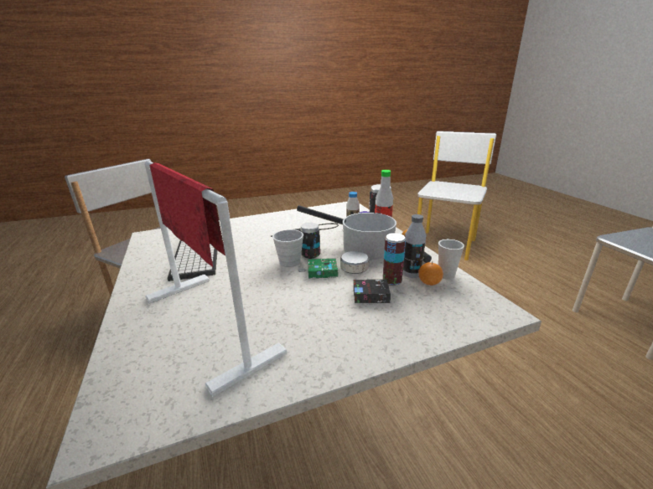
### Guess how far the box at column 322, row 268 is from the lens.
95.5 centimetres

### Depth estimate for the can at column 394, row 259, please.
87.4 centimetres

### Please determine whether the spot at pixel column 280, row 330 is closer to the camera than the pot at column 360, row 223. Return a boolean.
true

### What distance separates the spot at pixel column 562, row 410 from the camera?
134.7 centimetres

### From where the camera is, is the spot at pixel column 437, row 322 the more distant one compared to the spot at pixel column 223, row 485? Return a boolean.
false

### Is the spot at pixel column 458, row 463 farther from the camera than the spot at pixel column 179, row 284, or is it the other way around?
the spot at pixel column 458, row 463

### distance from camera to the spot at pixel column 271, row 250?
112.0 centimetres

